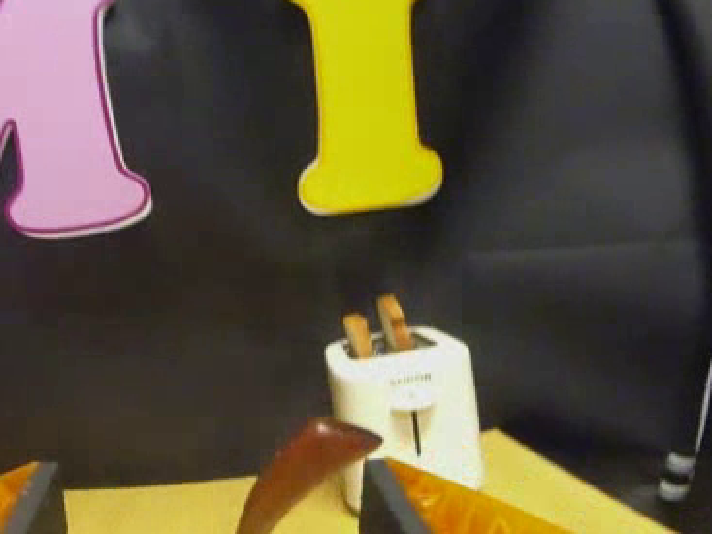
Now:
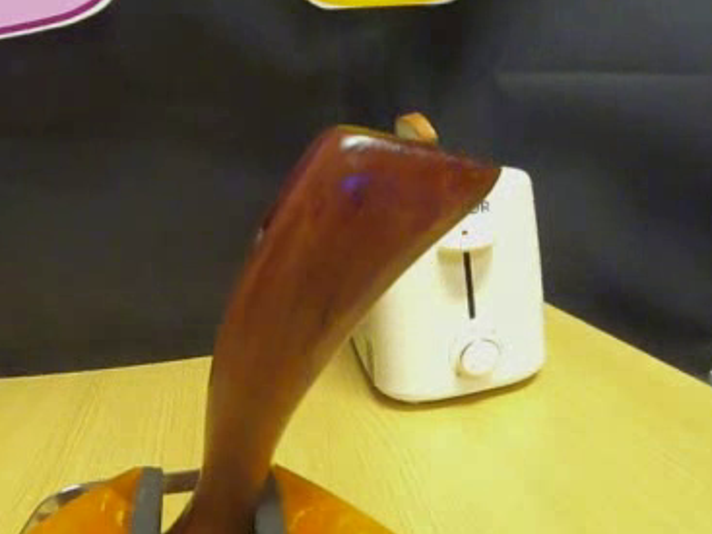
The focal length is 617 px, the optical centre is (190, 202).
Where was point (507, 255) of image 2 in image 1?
[447, 411]
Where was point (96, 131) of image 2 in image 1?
[137, 306]
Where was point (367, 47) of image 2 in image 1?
[355, 241]
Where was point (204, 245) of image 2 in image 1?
[220, 394]
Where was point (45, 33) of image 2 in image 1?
[98, 234]
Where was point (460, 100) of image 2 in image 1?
[435, 277]
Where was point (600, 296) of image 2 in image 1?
[550, 428]
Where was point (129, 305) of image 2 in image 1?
[159, 439]
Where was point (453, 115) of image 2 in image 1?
[428, 291]
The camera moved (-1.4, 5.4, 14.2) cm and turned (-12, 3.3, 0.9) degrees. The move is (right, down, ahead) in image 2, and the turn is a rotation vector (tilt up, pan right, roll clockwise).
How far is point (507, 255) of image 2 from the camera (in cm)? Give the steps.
In image 1: (447, 411)
Lens distortion: too large to triangulate
Estimated depth ≈ 34.8 cm
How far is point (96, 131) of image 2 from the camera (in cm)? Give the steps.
In image 1: (137, 306)
Lens distortion: too large to triangulate
Estimated depth ≈ 47.9 cm
